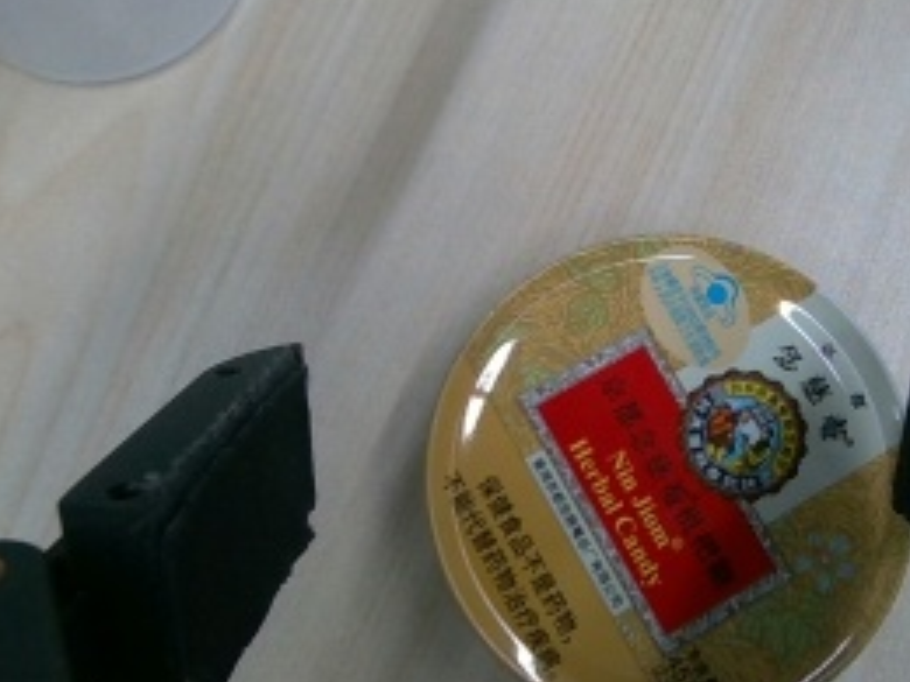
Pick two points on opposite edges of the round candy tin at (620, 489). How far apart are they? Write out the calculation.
Actual span: about 6.6 cm
Edge pixels: (428, 505), (889, 467)
Apparent span = sqrt((889 - 428)^2 + (505 - 467)^2) = 463 px
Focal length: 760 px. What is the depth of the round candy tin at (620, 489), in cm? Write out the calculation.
Depth = focal length * actual span / apparent span = 760 * 6.6 / 463 = 10.8 cm
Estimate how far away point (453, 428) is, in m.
0.11
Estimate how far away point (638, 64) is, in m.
0.14
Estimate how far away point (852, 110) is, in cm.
14.3
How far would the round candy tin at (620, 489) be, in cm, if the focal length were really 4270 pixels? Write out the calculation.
Depth = focal length * actual span / apparent span = 4270 * 6.6 / 463 = 60.9 cm
